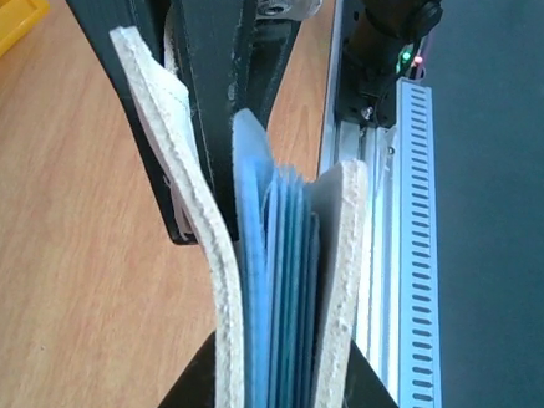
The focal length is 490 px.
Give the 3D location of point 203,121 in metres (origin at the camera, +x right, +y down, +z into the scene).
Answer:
(-0.014, -0.016, 0.096)

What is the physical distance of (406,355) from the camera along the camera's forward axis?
44.1 cm

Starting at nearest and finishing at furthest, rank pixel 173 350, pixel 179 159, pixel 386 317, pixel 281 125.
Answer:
pixel 179 159 → pixel 173 350 → pixel 386 317 → pixel 281 125

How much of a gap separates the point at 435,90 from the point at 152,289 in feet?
1.325

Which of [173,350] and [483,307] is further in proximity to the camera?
[483,307]

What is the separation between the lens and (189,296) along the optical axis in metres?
0.418

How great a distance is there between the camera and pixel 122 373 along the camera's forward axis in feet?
1.251

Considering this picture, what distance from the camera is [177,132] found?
0.081 metres

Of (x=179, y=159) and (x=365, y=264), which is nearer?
(x=179, y=159)

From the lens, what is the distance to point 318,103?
537mm

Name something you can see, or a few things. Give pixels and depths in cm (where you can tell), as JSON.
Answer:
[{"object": "card holder", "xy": [335, 250]}, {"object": "table", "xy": [18, 263], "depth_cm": 39.4}]

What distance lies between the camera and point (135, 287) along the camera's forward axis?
40.9 cm

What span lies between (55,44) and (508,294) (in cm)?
52.3

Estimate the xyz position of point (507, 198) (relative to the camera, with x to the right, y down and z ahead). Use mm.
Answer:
(264, -6, 543)

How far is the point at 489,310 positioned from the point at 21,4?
0.535 meters

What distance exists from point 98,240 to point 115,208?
32 mm

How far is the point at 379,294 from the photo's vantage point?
459 mm

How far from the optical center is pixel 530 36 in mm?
675
